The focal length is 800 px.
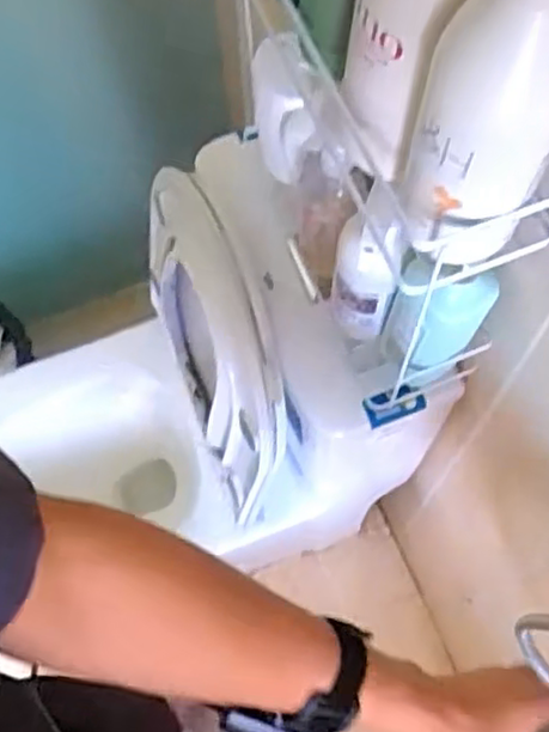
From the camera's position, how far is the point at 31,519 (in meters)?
0.35

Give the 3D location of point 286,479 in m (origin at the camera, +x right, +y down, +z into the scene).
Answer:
(0.017, 0.155, 1.101)

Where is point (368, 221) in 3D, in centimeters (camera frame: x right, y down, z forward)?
(6.6, -9.9, 55.2)

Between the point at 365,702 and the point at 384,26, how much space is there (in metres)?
0.38

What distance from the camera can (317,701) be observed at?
460 millimetres

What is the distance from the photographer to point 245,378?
825mm

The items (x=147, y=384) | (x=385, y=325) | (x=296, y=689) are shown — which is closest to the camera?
(x=296, y=689)

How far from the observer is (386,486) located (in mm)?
1154

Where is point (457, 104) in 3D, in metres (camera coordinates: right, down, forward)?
(0.091, -0.130, 0.396)

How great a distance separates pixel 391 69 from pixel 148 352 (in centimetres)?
85.3

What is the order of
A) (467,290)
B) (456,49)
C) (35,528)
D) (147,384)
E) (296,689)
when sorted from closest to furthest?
(35,528)
(456,49)
(296,689)
(467,290)
(147,384)

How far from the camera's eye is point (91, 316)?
1.50 meters

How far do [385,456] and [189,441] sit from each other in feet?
1.29

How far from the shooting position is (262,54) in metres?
0.72

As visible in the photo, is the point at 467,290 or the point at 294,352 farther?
the point at 294,352

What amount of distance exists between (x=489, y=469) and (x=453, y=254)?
0.49m

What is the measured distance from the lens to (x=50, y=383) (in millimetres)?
1287

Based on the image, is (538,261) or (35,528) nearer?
(35,528)

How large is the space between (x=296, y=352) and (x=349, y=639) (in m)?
0.46

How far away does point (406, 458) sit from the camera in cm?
104.0

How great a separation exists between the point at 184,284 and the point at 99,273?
23.25 inches

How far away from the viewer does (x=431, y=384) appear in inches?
29.44

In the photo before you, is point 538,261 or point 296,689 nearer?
point 296,689
